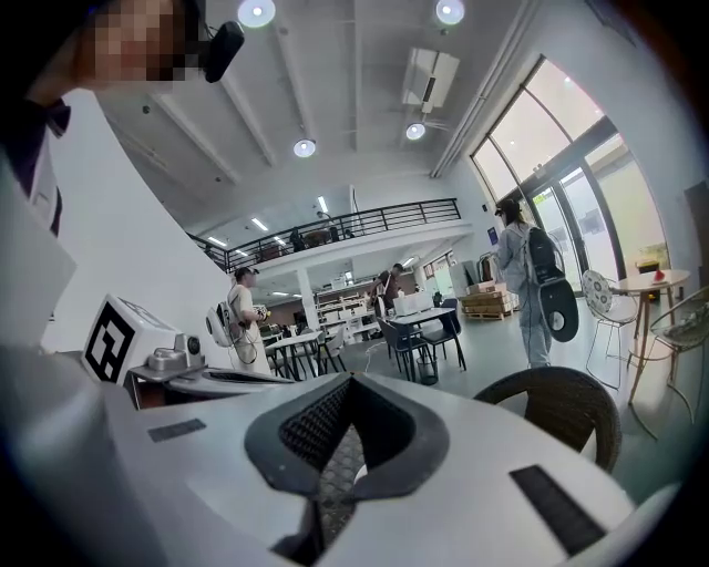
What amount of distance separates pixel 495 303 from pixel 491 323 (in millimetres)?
410

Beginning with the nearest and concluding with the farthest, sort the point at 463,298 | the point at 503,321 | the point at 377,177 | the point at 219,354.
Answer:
the point at 219,354 < the point at 503,321 < the point at 463,298 < the point at 377,177

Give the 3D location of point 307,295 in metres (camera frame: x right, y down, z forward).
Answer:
(-1.139, 0.158, 4.028)

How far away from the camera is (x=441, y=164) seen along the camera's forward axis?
397.5cm

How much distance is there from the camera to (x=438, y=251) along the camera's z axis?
18.148 ft

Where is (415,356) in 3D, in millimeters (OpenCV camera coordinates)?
(853, 925, 2133)

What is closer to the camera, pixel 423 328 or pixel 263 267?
pixel 423 328

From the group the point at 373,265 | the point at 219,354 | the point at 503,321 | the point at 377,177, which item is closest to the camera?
the point at 219,354

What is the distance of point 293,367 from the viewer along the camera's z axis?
2.32 m

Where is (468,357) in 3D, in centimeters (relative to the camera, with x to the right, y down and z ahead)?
(145.6, 87.3, 180.9)

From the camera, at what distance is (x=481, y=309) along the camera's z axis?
3069 millimetres

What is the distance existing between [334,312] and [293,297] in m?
2.53

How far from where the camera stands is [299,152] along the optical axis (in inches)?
121.10

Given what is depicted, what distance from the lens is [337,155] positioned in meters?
4.16

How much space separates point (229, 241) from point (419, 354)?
6.50 m

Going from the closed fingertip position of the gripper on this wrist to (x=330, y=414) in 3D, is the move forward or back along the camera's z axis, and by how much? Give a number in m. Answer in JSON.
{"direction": "back", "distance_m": 0.029}

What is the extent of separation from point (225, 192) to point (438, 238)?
6470mm

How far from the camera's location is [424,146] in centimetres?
408.3

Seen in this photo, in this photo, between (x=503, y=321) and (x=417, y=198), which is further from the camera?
(x=417, y=198)

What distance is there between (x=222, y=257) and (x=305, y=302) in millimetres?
2869

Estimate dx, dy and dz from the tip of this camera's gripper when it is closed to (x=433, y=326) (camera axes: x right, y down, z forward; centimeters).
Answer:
(116.2, 48.8, 215.2)

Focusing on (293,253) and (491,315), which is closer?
(491,315)

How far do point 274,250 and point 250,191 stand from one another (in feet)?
6.77

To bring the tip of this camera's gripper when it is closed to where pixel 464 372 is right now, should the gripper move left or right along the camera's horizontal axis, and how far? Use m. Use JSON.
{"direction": "right", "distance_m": 1.213}

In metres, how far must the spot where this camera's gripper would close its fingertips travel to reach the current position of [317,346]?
2.21

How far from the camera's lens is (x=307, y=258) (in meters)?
4.10

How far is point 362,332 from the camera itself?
4205mm
